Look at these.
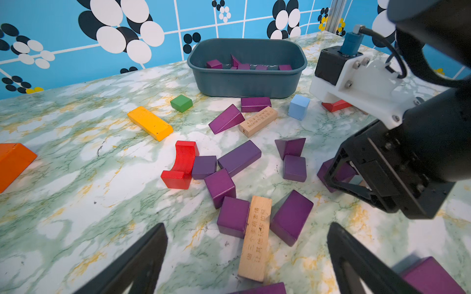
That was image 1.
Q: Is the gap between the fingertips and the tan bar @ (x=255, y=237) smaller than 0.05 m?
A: No
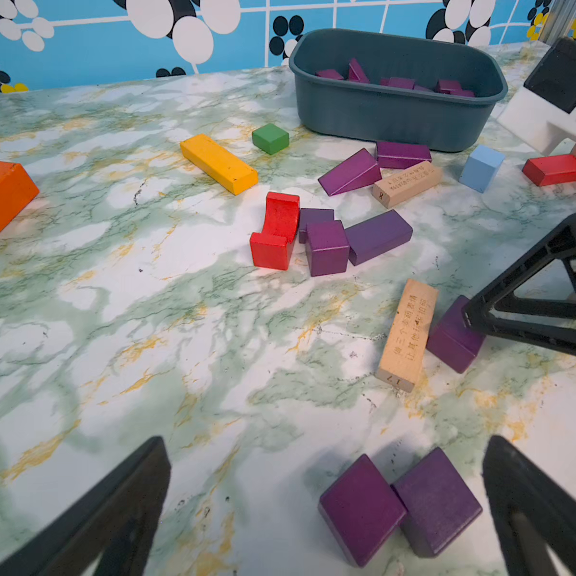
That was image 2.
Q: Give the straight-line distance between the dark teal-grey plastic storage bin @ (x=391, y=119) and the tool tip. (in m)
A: I estimate 0.344 m.
